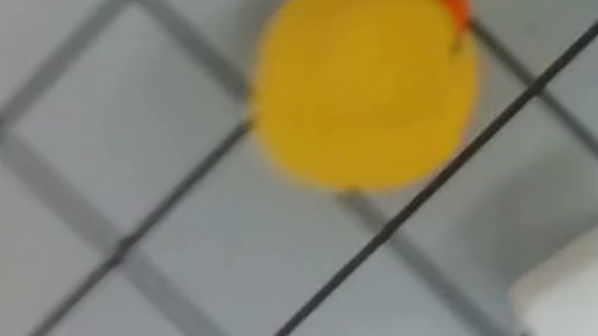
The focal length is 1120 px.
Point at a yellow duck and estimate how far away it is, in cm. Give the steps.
Location: (364, 80)
Edge pixels: (253, 83), (478, 83)
Size in the image = 478 − 253 = 225 px
Real size ≈ 4.9 cm
Distance from the camera = focal length × real size / size in the image = 1120 × 4.9 / 225 = 24.4 cm
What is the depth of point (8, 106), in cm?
27.3
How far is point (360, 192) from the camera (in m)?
0.267
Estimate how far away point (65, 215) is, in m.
0.274
